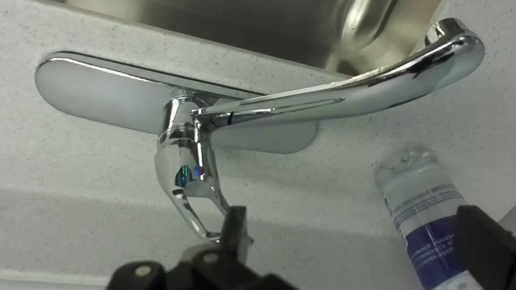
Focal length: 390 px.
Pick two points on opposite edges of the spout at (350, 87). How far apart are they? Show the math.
True size ≈ 16.4 cm
Opposite edges: (249, 125), (480, 40)
Size in pixels = √((480 - 249)² + (125 - 40)²) = 246 px
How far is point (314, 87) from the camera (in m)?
0.245
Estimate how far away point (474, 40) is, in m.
0.195
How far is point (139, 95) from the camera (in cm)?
34.1
